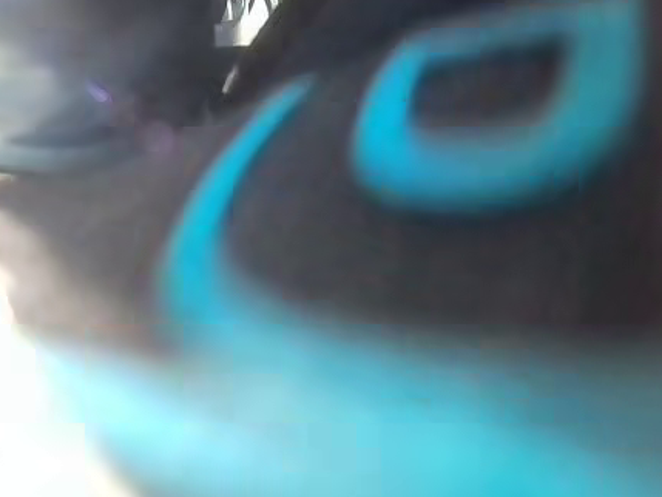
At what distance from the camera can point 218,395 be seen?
0.038m

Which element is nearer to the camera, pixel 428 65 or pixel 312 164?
pixel 312 164

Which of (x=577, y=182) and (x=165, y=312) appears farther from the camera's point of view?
(x=577, y=182)

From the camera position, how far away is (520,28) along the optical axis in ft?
0.251

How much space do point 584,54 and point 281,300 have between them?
0.054 m

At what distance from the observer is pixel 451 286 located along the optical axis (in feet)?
0.168

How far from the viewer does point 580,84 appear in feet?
0.228

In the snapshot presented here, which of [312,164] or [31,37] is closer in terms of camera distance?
[312,164]

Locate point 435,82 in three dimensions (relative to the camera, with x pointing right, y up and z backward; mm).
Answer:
(16, 25, -76)

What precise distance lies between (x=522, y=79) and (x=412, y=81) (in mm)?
15

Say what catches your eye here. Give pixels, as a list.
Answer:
- dark laundry (483, 233)

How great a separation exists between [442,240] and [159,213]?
0.192 feet

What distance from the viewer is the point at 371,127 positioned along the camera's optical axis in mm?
74

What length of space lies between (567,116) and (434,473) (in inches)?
2.11

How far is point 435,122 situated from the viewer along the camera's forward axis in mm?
72

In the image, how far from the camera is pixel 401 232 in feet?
0.129

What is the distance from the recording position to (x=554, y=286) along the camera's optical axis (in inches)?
2.38

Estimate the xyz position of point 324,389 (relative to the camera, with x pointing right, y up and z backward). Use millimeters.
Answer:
(-1, -10, -36)
